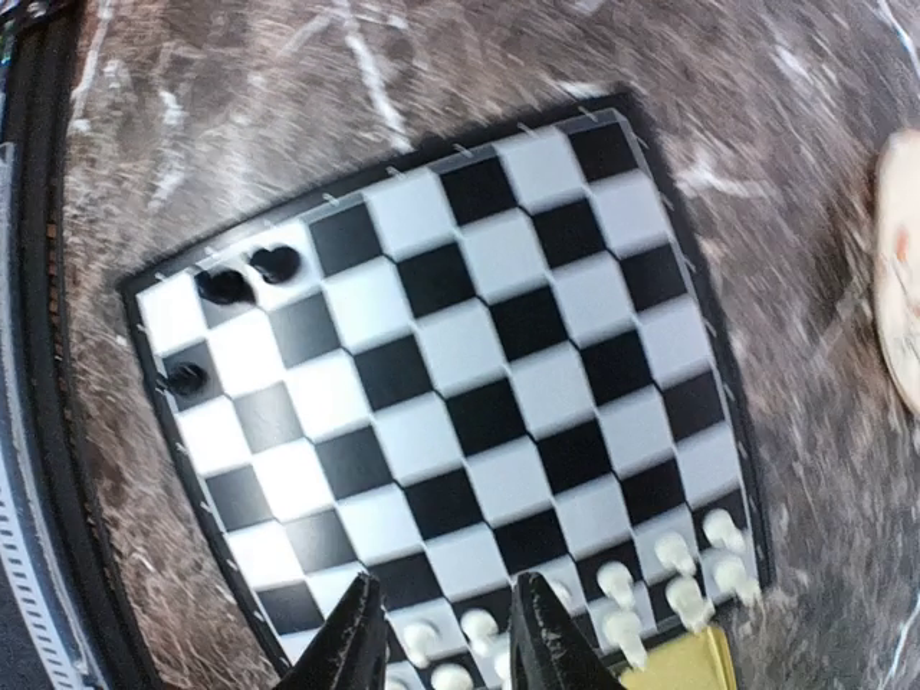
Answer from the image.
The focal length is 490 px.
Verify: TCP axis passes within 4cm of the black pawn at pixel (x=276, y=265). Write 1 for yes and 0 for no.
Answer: 0
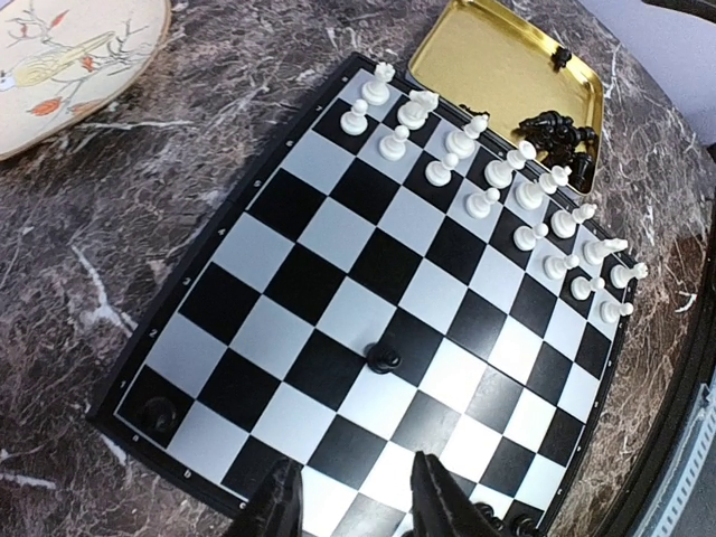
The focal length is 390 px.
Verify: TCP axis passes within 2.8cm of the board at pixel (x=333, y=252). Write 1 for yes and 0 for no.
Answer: 1
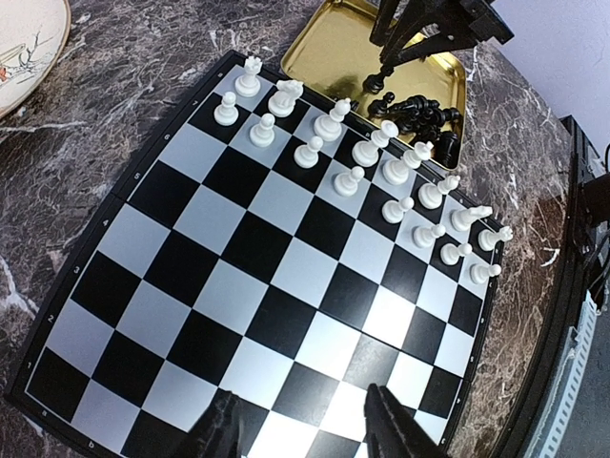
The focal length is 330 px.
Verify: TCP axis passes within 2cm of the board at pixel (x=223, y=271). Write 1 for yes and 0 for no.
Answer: 0
